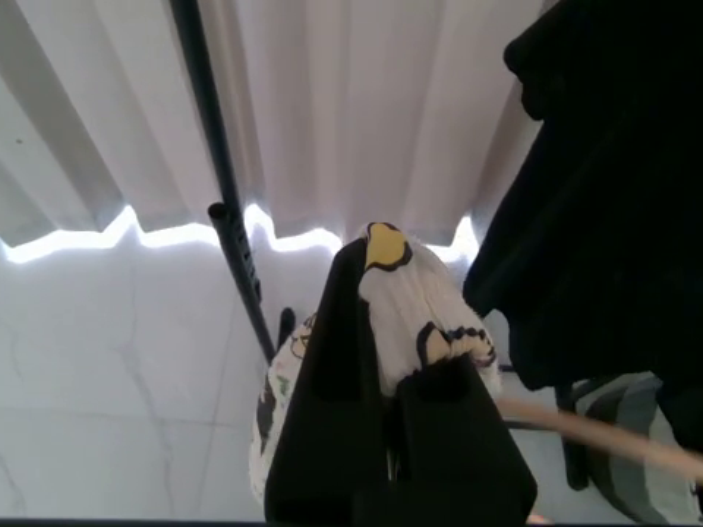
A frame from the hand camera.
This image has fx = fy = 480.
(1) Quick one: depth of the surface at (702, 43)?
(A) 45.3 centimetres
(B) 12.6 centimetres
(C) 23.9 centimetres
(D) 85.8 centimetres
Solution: (A) 45.3 centimetres
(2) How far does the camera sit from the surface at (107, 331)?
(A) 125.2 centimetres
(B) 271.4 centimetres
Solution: (A) 125.2 centimetres
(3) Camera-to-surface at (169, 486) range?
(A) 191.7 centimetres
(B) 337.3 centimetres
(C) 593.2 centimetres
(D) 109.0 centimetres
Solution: (D) 109.0 centimetres
